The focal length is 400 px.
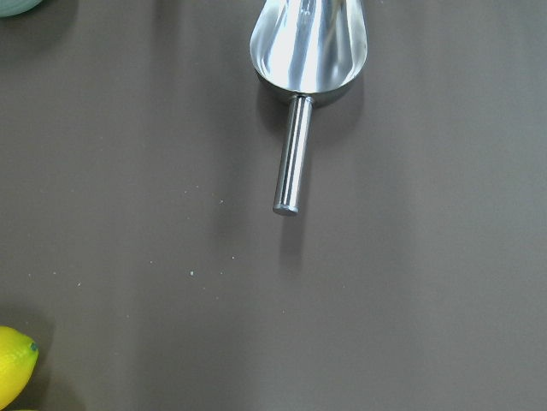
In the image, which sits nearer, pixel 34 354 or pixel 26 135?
pixel 34 354

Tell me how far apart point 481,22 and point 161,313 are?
385mm

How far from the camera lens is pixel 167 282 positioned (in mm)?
334

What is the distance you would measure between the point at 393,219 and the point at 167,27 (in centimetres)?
27.4

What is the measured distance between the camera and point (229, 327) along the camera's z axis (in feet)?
1.069

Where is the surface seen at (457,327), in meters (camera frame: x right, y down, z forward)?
(0.147, 0.099, 0.318)

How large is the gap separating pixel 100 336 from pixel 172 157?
164 mm

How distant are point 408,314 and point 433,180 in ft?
0.377

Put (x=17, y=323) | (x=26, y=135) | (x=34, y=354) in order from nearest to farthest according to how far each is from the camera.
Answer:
(x=34, y=354)
(x=17, y=323)
(x=26, y=135)

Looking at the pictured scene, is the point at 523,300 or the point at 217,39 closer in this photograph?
the point at 523,300

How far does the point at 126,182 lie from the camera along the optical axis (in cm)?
35.1

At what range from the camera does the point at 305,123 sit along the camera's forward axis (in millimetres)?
304

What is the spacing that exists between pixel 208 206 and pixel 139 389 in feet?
0.520

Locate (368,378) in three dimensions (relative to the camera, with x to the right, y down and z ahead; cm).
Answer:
(7.5, 13.8, 31.5)

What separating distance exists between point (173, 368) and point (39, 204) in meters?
0.187

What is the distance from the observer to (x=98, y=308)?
1.094ft

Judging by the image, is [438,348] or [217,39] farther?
[217,39]

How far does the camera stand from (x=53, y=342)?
1.083 ft

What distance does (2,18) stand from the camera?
0.385 m

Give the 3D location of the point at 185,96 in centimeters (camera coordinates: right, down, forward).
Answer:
(-8.2, -9.9, 36.3)

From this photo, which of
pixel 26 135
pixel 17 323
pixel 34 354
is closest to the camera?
pixel 34 354

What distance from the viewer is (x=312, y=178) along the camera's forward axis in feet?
1.129

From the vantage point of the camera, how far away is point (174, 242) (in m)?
0.340
